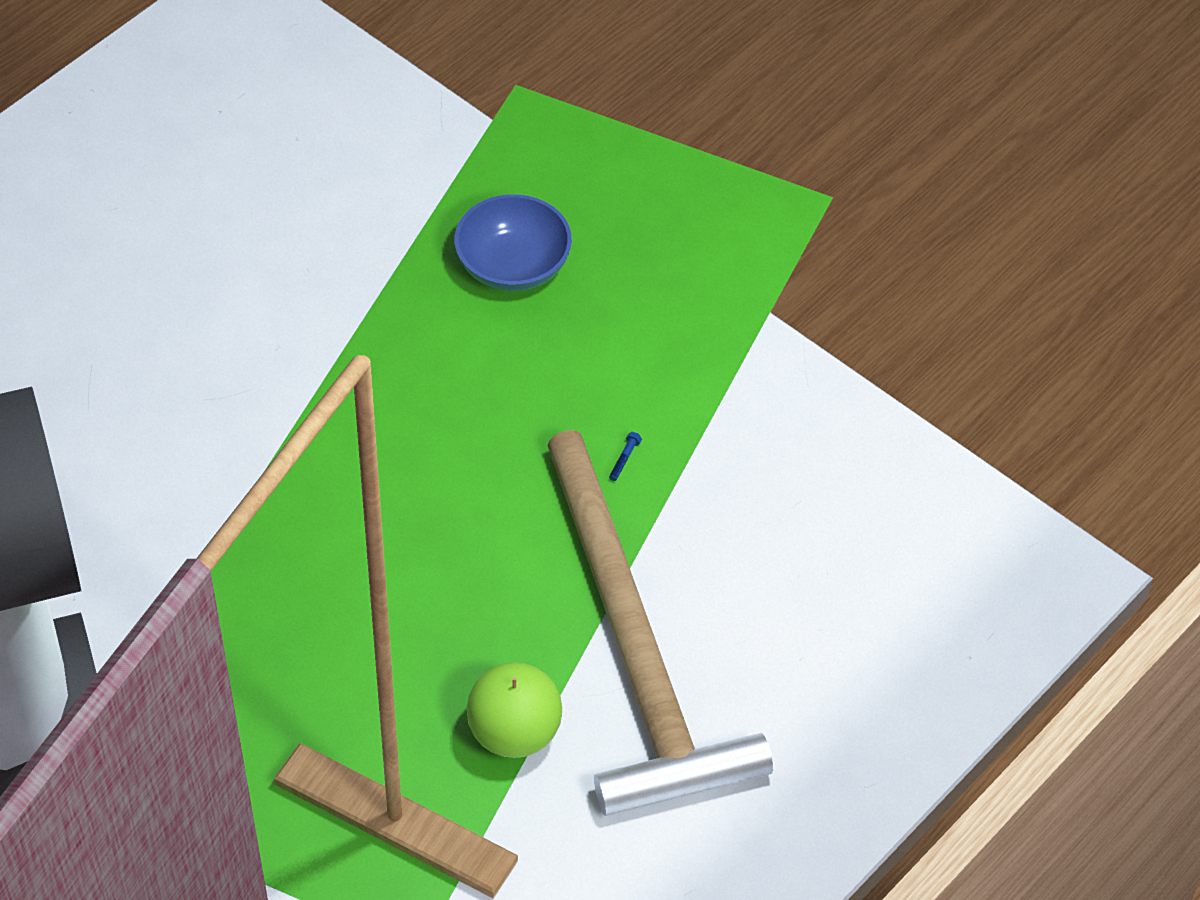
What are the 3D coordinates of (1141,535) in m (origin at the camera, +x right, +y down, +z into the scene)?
(0.558, 0.088, 3.049)

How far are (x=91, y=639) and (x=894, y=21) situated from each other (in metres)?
1.799

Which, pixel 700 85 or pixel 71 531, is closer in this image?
pixel 71 531

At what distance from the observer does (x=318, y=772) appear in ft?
6.097

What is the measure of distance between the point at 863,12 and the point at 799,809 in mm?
1787

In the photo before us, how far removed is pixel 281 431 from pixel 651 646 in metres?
0.313

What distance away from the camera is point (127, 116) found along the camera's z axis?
219.5 cm

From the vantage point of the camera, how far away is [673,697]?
188.4 cm

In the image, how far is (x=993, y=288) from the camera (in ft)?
10.622

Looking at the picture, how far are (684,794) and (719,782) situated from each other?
0.023m

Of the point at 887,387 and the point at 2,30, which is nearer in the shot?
the point at 887,387

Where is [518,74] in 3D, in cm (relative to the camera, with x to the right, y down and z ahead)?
(-9.4, -43.3, 341.0)

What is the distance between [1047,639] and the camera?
1.942 metres

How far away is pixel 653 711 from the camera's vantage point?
187.6 cm

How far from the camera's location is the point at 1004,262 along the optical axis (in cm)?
326.0

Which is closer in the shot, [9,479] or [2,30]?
[9,479]

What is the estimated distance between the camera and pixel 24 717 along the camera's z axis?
1659 millimetres
